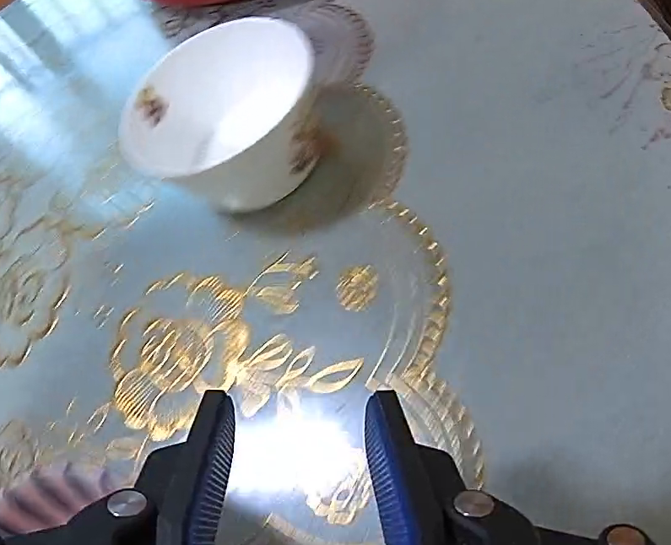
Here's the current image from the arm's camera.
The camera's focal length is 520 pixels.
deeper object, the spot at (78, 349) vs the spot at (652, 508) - the spot at (78, 349)
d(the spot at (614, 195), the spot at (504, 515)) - 205 mm
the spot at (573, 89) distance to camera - 258 mm
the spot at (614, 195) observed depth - 227 mm
